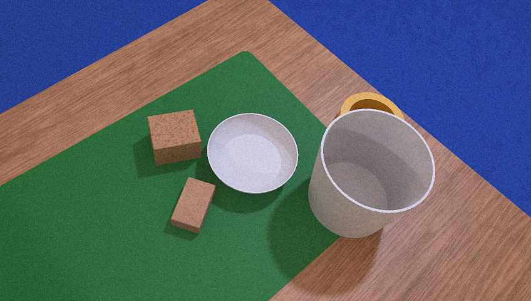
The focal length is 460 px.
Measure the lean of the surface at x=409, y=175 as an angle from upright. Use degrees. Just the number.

6

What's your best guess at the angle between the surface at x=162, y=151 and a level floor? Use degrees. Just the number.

89

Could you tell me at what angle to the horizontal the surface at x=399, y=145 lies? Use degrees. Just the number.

85

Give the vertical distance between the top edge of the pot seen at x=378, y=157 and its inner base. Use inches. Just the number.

5

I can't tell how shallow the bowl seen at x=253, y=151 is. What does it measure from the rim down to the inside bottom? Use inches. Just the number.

1

